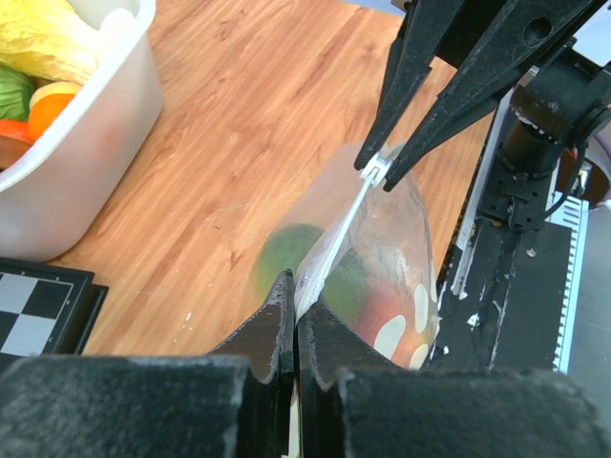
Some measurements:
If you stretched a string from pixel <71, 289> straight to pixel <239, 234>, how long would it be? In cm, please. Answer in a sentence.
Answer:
In the real scene, pixel <71, 289> and pixel <239, 234> are separated by 17.3 cm, point to point.
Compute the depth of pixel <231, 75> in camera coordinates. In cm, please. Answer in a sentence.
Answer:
From the viewpoint of this photo, pixel <231, 75> is 59.7 cm away.
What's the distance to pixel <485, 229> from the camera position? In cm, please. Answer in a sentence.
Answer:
The range from the camera to pixel <485, 229> is 46.5 cm.
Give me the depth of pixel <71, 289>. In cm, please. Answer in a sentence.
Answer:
Seen from the camera, pixel <71, 289> lies at a depth of 38.2 cm.
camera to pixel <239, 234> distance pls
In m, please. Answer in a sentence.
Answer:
The z-distance from the camera to pixel <239, 234> is 0.459 m.
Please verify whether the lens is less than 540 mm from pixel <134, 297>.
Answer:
yes
